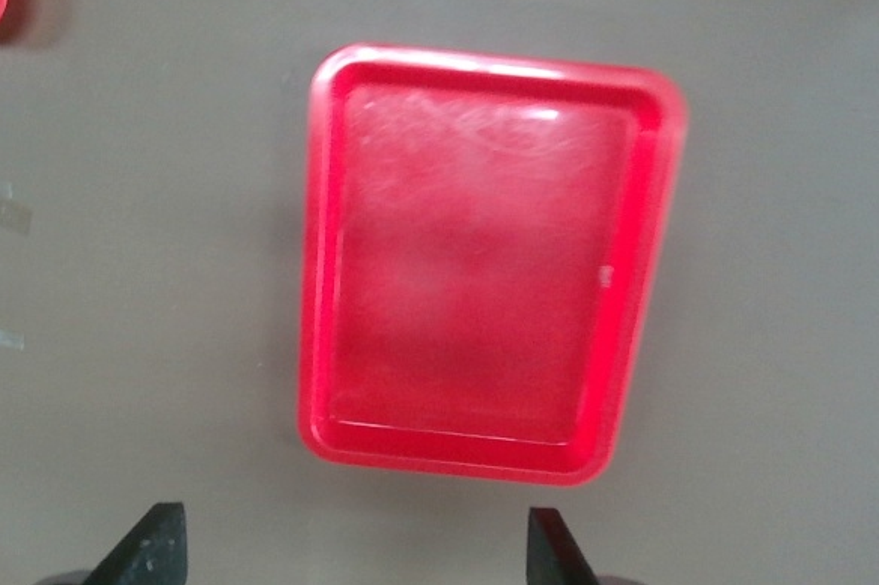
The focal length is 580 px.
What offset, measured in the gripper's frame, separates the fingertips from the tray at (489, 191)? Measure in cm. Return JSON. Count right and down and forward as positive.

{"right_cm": 8.3, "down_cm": -11.6, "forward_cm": 30.9}

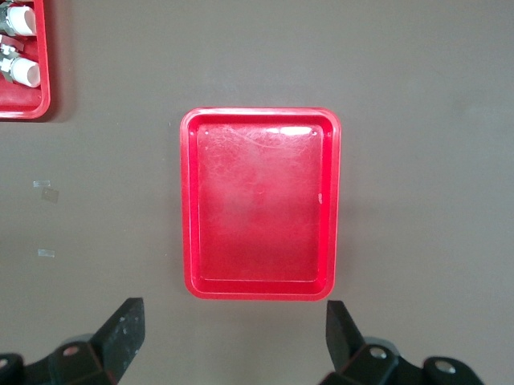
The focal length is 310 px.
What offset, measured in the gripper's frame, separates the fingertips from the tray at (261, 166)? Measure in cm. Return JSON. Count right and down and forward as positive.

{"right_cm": 1.9, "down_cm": -6.3, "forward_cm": 39.5}

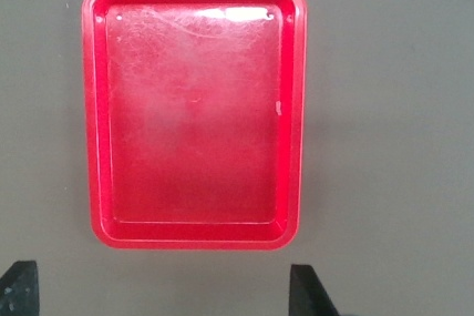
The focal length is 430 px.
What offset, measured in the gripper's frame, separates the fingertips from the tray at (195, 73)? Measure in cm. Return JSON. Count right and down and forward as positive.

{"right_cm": 1.3, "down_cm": -7.0, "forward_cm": 39.2}

